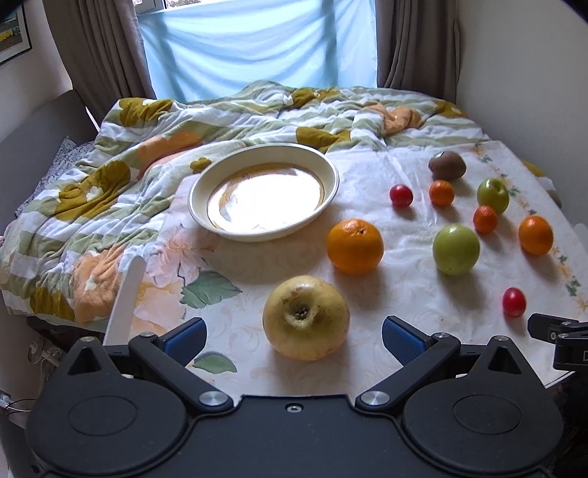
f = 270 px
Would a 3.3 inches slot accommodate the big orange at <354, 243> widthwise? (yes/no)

Yes

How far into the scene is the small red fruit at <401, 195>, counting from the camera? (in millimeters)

Roughly 324 millimeters from the viewpoint.

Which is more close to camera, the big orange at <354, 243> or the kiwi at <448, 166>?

It's the big orange.

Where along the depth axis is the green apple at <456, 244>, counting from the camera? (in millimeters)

Depth: 240 millimeters.

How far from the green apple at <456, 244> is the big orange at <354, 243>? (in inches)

It comes to 4.2 inches.

